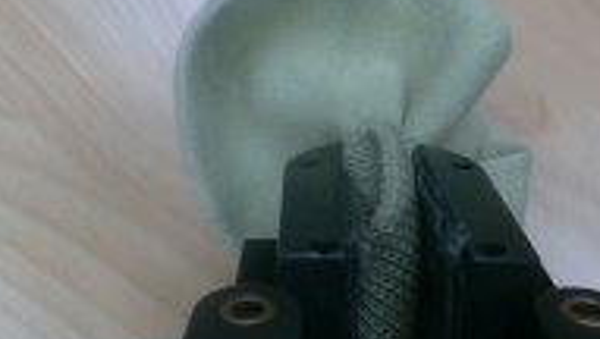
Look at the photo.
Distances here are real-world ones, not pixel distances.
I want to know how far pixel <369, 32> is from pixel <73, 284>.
About 0.093 meters.
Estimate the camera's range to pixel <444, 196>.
About 0.089 meters.
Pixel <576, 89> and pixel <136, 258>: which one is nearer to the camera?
Pixel <136, 258>.
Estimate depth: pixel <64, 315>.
About 0.162 meters.
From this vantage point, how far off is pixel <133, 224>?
About 0.170 meters.
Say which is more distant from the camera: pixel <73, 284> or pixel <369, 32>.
Pixel <73, 284>.
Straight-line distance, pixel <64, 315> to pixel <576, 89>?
About 0.150 meters.
